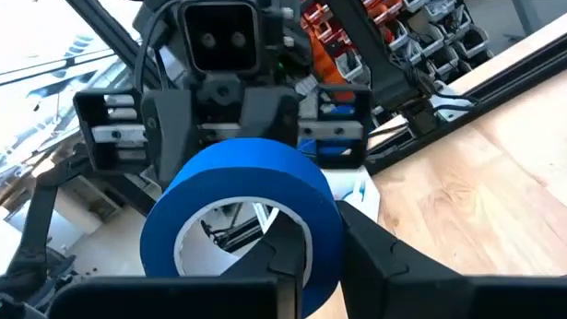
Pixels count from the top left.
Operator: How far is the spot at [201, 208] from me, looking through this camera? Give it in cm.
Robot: approximately 9 cm
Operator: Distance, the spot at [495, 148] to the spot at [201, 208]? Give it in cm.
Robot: approximately 50 cm
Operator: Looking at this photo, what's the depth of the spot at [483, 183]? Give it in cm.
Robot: approximately 42 cm
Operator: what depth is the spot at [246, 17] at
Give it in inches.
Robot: approximately 7 in
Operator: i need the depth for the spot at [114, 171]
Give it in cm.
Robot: approximately 20 cm
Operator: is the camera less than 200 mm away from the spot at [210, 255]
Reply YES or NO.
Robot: YES
